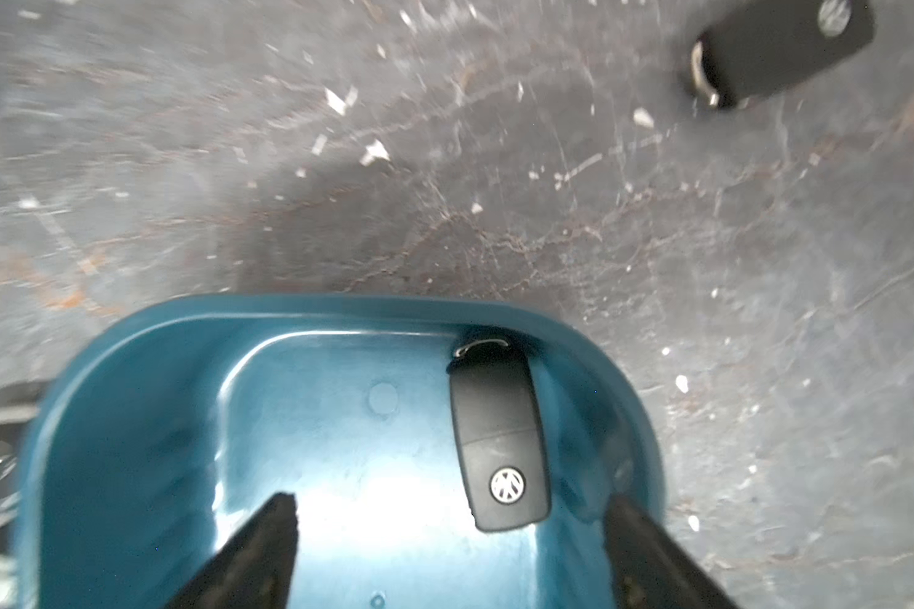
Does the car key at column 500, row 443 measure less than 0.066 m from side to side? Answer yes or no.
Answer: yes
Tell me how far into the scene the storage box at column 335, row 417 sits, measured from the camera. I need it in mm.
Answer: 166 mm
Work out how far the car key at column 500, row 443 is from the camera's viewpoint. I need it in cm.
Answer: 15.1 cm
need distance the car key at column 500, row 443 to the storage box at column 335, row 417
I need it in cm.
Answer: 6.6 cm
